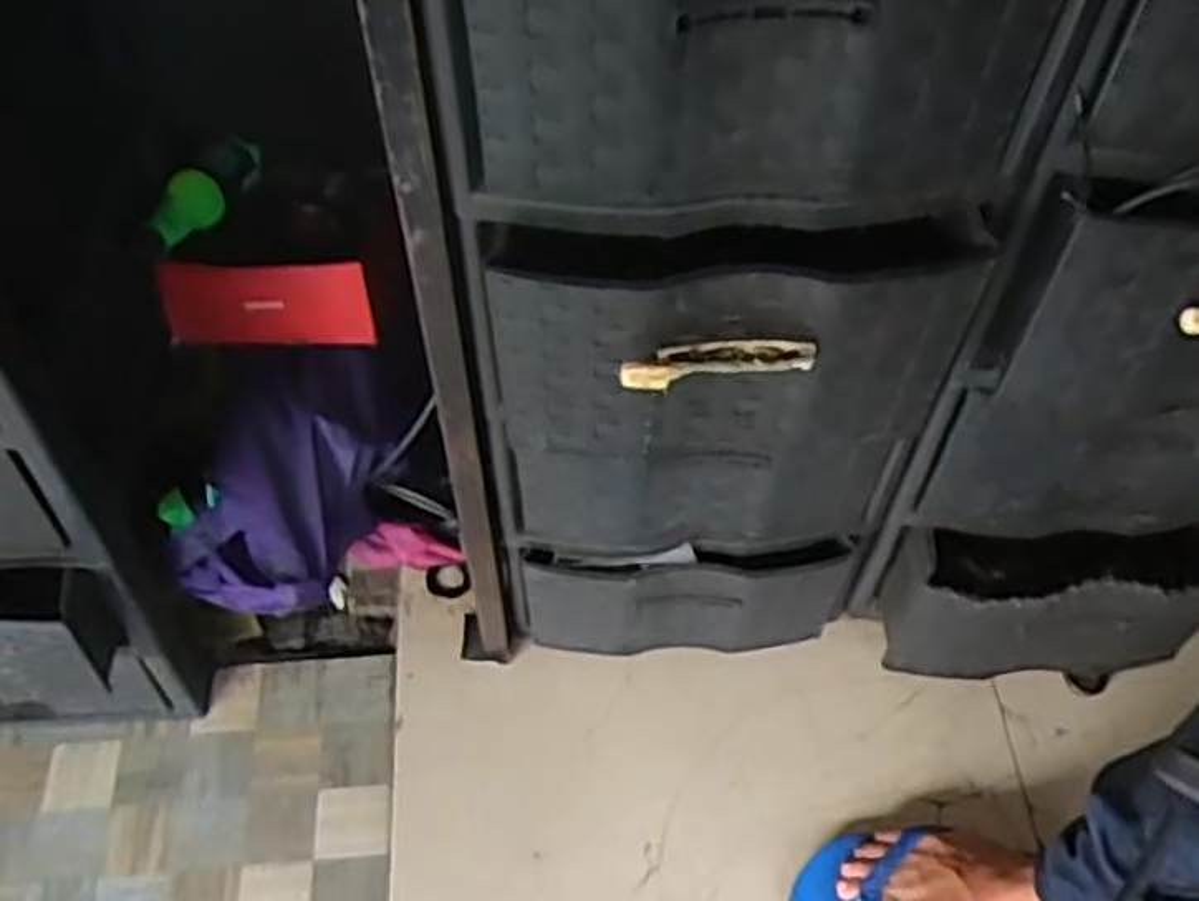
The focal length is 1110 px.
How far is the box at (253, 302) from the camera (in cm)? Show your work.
Edge pixels: (161, 302), (370, 302)
Actual size ≈ 19.4 cm
Size in the image = 370 - 161 = 209 px
Distance from the camera = focal length × actual size / size in the image = 1110 × 19.4 / 209 = 103.0 cm
